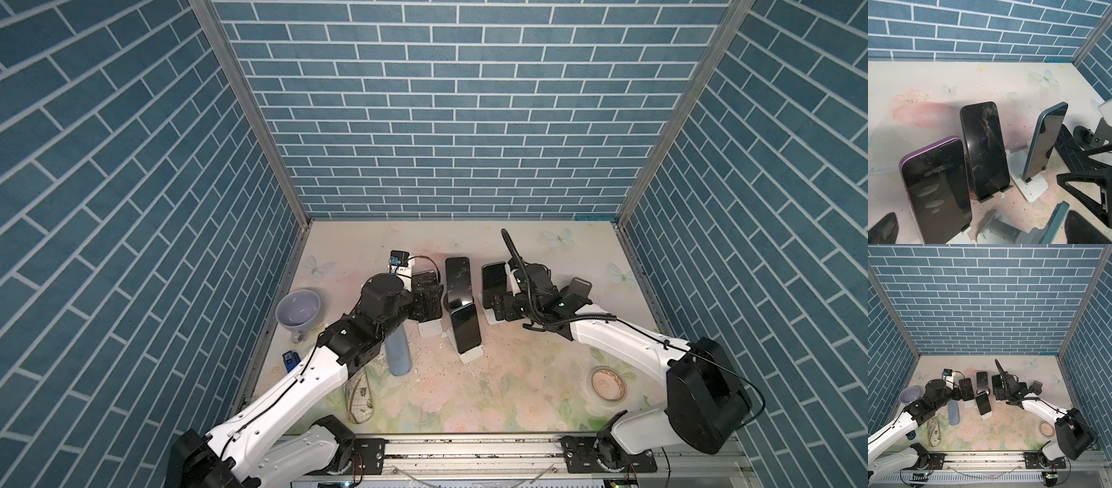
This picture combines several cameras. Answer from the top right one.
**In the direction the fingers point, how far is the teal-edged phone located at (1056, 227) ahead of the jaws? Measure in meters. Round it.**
0.05 meters

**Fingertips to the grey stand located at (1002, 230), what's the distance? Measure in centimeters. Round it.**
20 centimeters

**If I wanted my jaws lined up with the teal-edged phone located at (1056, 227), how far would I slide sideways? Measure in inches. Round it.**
3 inches to the right

